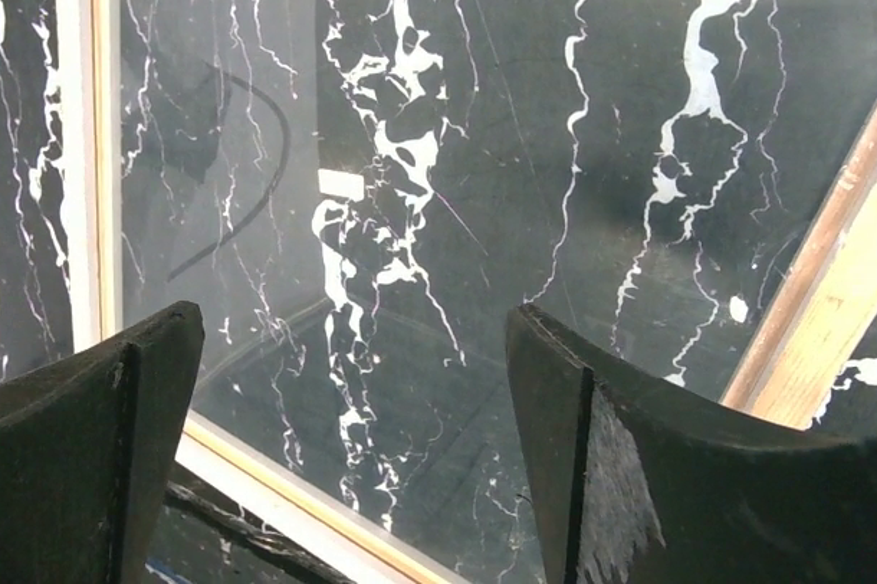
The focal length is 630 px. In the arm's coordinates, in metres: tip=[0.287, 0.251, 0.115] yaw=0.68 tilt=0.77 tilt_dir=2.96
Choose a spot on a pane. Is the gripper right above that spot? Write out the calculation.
Pane: at (476, 112)
Going straight down, the gripper lands at: (500, 221)
Offset right in the image ≈ -0.011 m
Offset up in the image ≈ 0.039 m
Image right, in the arm's axes = (cos(yaw), sin(yaw)) = (cos(0.68), sin(0.68)) = (0.778, 0.629)
Image up, in the arm's axes = (-sin(yaw), cos(yaw)) = (-0.629, 0.778)
Move = offset right × image right + offset up × image up = -0.011 × (0.778, 0.629) + 0.039 × (-0.629, 0.778) = (-0.033, 0.023) m
Goal = tip + move = (0.287, 0.251) + (-0.033, 0.023) = (0.254, 0.274) m
Length of the move = √((-0.033)² + 0.023²) = 0.040 m
Lined up (within 0.02 m)? 0.040 ≥ 0.02, so no
